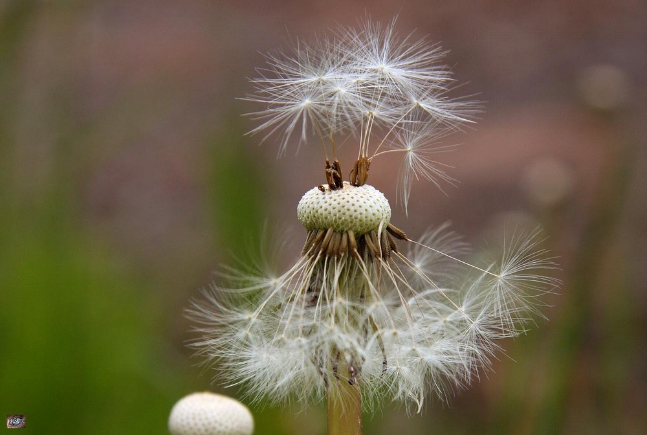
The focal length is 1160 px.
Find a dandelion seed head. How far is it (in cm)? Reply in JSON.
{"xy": [358, 248], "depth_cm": 12.5}
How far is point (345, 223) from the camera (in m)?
0.122
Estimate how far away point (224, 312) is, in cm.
14.0
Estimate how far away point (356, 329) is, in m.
0.125
